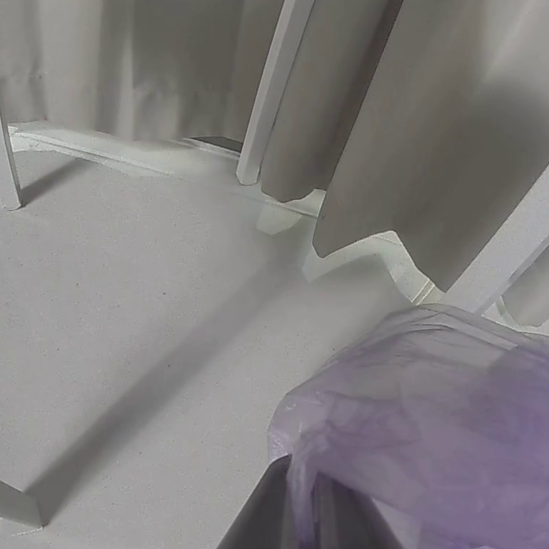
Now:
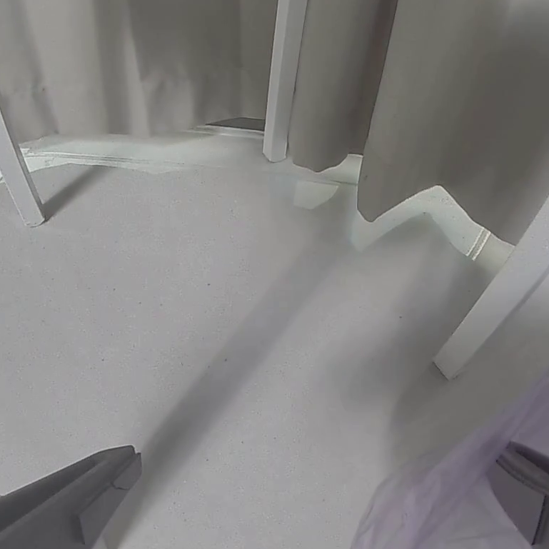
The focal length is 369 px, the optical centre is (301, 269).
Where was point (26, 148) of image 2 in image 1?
[14, 128]
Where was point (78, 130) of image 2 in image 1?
[67, 121]
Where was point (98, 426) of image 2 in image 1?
[45, 408]
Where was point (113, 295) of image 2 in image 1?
[75, 289]
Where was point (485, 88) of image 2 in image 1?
[448, 151]
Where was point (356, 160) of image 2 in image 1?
[320, 196]
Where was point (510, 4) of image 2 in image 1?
[483, 78]
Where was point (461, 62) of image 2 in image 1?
[428, 125]
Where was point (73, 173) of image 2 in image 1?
[55, 162]
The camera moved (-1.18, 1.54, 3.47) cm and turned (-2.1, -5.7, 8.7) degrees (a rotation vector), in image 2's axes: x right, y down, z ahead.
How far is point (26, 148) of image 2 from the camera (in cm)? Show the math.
In image 1: (14, 128)
Lens distortion: too large to triangulate
Estimated depth ~ 46.7 cm
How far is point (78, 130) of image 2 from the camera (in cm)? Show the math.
In image 1: (67, 121)
Lens distortion: too large to triangulate
Estimated depth ~ 46.3 cm
